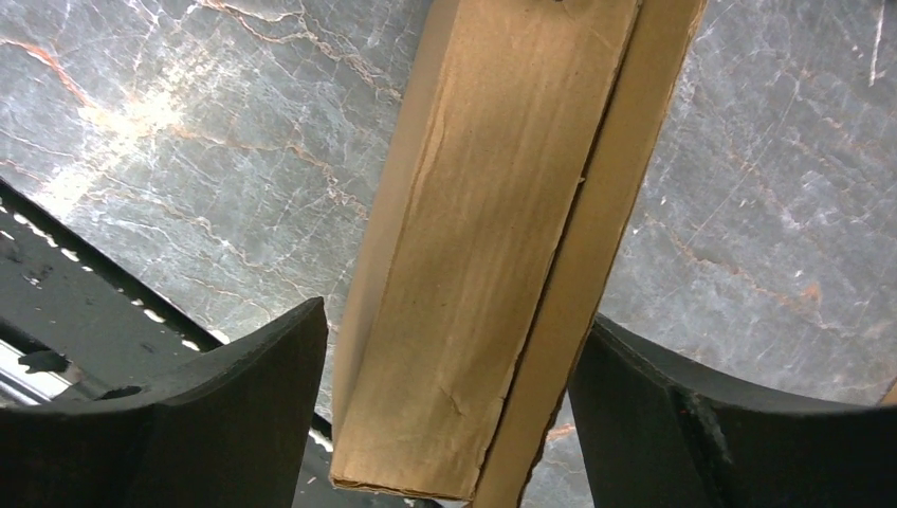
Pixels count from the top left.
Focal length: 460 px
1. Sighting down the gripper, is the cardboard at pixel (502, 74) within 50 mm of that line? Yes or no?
No
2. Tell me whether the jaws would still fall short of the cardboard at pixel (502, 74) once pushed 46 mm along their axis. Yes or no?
No
